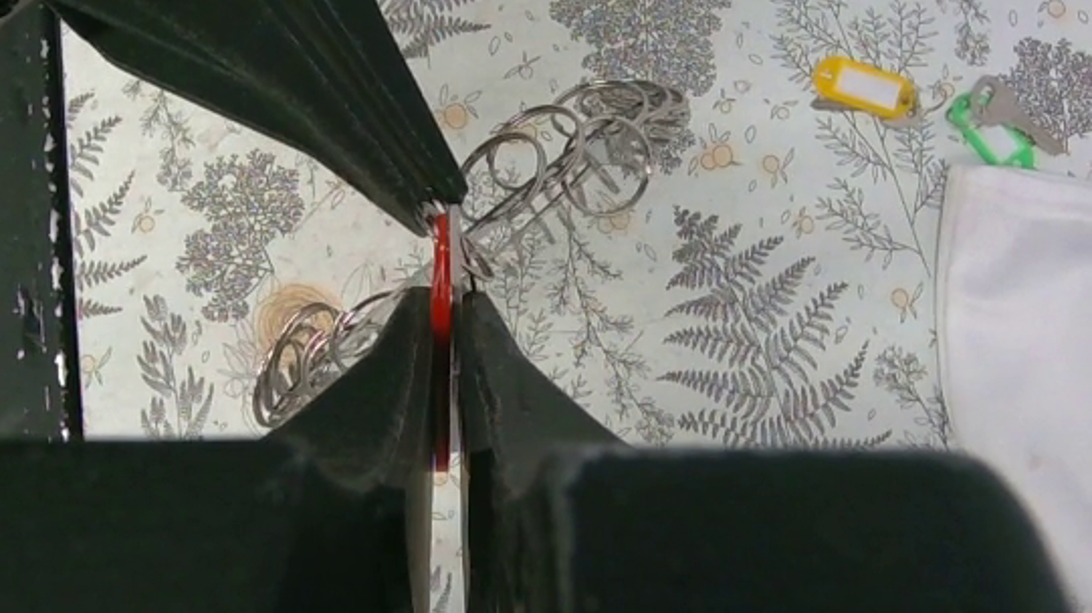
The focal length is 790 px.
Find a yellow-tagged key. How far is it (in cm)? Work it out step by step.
Position in the image: (846, 81)
Edge pixels: (814, 71), (915, 105)
Size in pixels = sqrt((915 - 814)^2 + (105 - 71)^2) = 107 px
Actual size: about 5.1 cm
Depth = focal length * actual size / size in pixels = 790 * 5.1 / 107 = 37.7 cm
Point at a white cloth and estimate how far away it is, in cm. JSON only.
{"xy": [1014, 287], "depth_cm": 36.4}
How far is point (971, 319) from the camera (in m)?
0.364
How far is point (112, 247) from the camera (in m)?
0.387
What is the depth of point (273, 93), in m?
0.125
